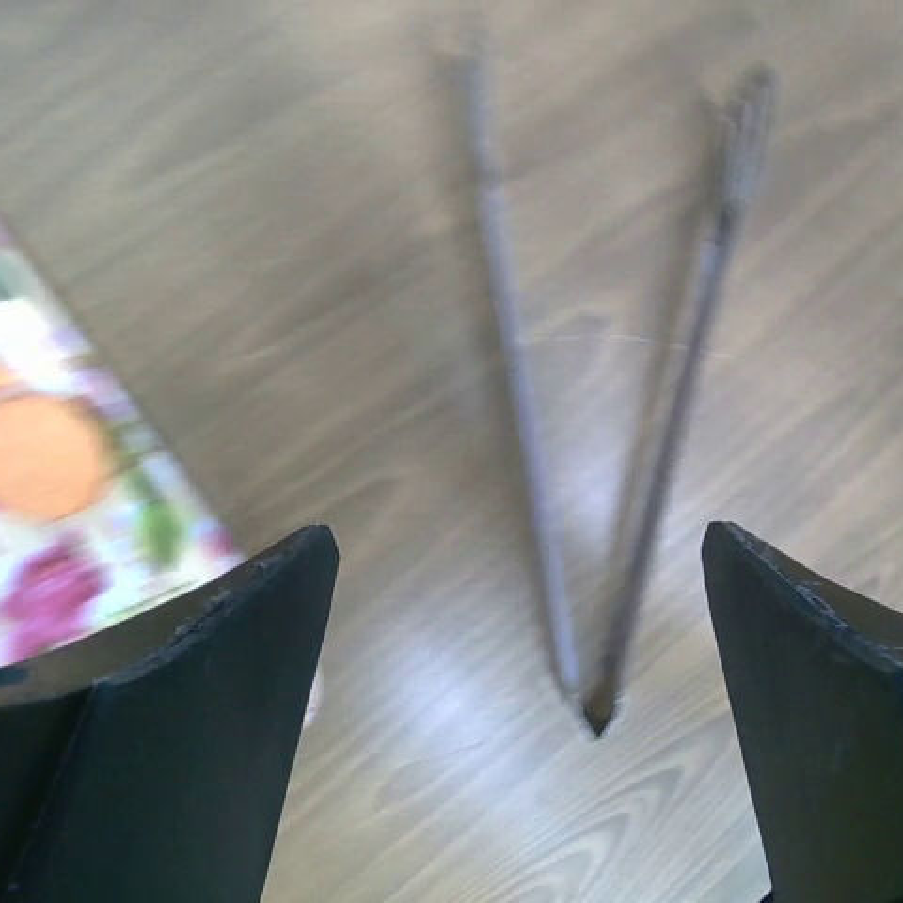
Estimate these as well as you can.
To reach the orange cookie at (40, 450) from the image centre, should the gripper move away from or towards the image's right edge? Away from
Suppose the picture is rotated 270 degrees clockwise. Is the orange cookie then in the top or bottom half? Bottom
